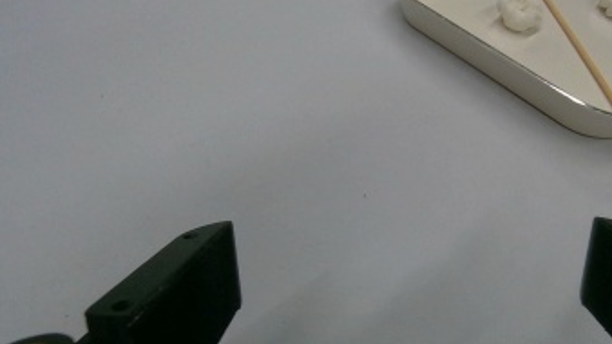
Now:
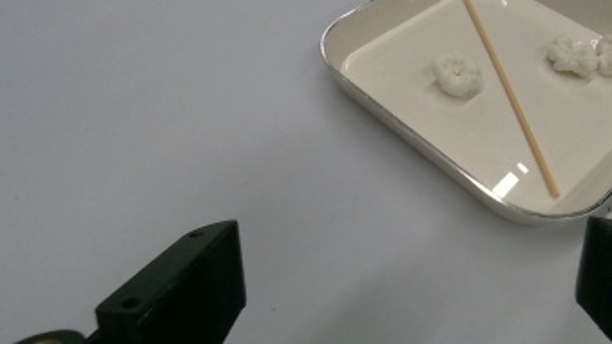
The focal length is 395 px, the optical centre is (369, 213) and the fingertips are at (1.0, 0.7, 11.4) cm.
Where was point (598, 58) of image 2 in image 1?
out of view
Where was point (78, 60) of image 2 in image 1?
out of view
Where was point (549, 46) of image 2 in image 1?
out of view
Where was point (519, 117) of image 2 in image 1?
[580, 51]
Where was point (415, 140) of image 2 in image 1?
[493, 54]
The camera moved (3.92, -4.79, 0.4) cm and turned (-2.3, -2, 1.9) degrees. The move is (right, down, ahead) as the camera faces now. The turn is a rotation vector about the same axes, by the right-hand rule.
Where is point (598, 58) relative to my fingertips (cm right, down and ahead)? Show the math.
Same point in image 1: out of view, so can't triangulate
Estimated depth ≈ 19.8 cm
Right of the camera ≈ 11.6 cm
Down from the camera ≈ -7.9 cm
Offset = (right, down, depth) - fingertips = (11.6, -7.9, 19.8) - (1.0, 0.7, 11.4) = (10.6, -8.6, 8.4) cm
Would closing now pinch that exact spot? no
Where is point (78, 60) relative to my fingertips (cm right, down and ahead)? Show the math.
Same point in image 1: out of view, so can't triangulate
Estimated depth ≈ 21.1 cm
Right of the camera ≈ -15.8 cm
Down from the camera ≈ -8.3 cm
Offset = (right, down, depth) - fingertips = (-15.8, -8.3, 21.1) - (1.0, 0.7, 11.4) = (-16.8, -9.0, 9.7) cm
Would closing now pinch that exact spot? no
